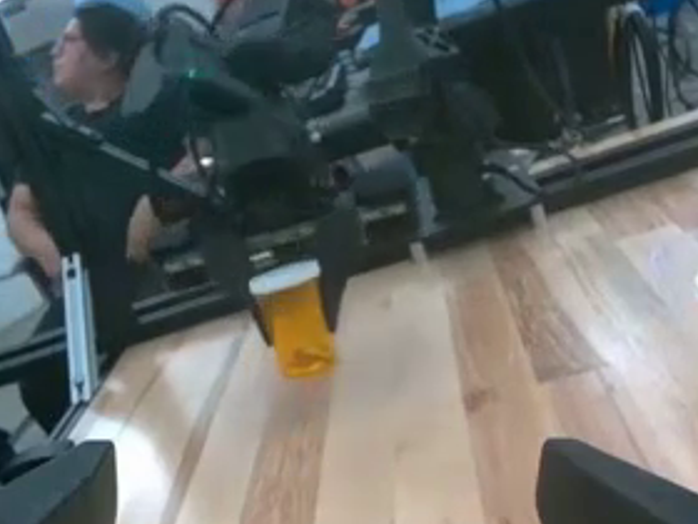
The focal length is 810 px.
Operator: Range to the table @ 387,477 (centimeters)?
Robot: 44 centimeters.
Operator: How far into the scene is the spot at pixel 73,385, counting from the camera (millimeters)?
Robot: 704 millimeters.
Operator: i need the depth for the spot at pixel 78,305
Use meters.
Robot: 0.75 meters.
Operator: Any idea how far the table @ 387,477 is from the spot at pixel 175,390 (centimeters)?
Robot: 26 centimeters.
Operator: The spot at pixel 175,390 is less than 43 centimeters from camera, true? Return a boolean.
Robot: False
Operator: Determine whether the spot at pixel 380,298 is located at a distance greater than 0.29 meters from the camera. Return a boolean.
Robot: True
